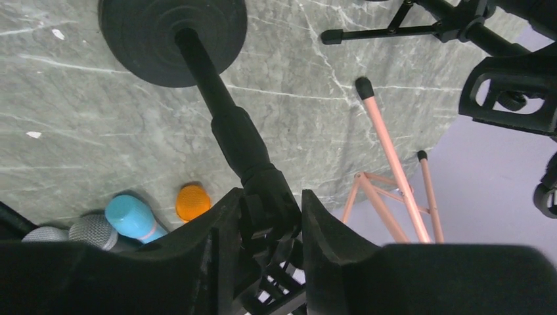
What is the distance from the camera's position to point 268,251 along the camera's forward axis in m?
0.129

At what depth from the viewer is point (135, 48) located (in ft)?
0.721

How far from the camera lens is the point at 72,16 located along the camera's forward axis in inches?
7.90

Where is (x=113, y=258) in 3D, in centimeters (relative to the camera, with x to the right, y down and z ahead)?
(-2.5, 1.5, 4.2)

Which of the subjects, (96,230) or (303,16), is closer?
(303,16)

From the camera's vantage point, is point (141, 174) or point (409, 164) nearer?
point (141, 174)

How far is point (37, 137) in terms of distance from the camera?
260 millimetres

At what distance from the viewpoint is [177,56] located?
0.237m

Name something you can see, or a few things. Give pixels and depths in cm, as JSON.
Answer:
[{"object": "black holder", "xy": [272, 207], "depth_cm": 13.5}]

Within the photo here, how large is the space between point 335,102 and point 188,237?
0.337m

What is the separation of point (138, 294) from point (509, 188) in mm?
639

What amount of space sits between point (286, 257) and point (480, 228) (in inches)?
24.60

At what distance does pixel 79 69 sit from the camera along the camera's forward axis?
230mm

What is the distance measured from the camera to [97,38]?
217mm

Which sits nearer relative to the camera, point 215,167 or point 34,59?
point 34,59

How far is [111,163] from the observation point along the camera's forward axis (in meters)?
0.317

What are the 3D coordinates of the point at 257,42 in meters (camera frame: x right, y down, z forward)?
(-0.026, -0.109, 0.273)

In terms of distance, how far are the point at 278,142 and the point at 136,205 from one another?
20.2 centimetres
